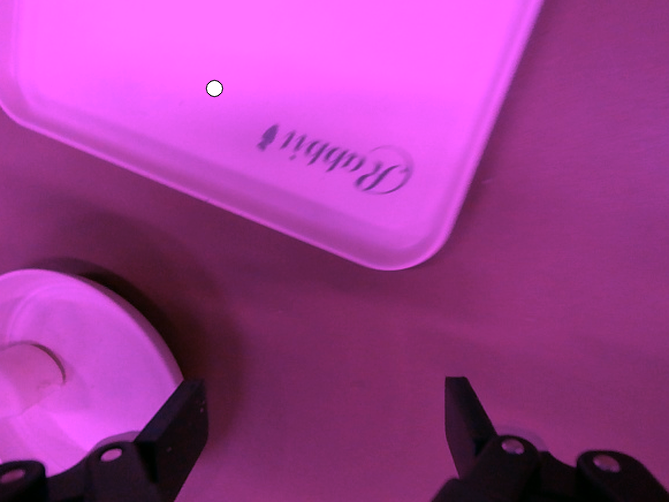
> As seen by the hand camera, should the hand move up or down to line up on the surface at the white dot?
up
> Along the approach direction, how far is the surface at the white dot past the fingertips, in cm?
10.9
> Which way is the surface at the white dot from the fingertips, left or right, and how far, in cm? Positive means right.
-6.9
